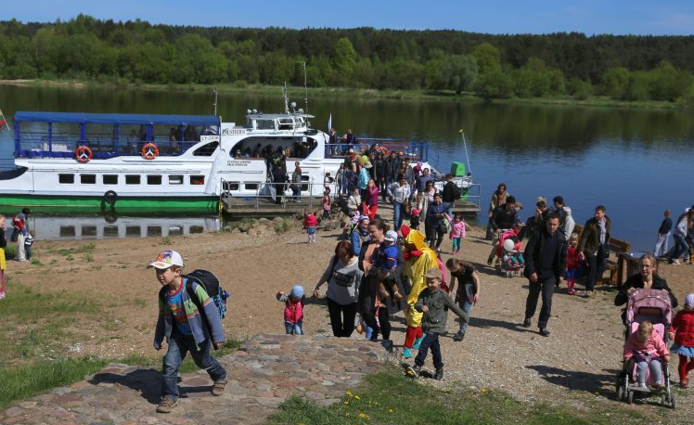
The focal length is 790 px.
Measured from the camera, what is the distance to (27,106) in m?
75.5

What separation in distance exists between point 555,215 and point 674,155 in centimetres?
5651

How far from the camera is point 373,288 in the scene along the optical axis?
466 inches

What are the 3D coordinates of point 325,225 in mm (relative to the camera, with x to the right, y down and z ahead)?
(-723, 416, 26160)

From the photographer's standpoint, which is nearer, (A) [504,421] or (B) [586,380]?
(A) [504,421]

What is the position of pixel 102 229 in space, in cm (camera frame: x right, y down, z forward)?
(-963, 68, 3093)

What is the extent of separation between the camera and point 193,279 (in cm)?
825

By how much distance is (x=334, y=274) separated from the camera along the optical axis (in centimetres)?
1185

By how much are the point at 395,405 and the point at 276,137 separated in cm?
2522

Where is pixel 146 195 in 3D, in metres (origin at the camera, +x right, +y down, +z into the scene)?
(-8.53, -0.73, 33.41)

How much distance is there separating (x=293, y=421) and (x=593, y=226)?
1171cm

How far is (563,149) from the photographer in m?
64.5

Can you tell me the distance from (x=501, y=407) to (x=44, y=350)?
7.14 m

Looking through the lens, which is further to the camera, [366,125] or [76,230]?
[366,125]

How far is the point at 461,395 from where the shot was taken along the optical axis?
10338 millimetres

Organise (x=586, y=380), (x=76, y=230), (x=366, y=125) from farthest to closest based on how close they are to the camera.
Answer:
(x=366, y=125), (x=76, y=230), (x=586, y=380)

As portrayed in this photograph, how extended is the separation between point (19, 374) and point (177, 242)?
17.7 metres

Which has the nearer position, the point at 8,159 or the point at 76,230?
the point at 76,230

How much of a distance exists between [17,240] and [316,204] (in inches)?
489

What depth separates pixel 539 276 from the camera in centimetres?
1408

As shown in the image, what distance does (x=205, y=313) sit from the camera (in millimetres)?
8249

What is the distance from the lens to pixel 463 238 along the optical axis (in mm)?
24104

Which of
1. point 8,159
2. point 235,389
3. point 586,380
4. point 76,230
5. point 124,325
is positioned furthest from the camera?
point 8,159
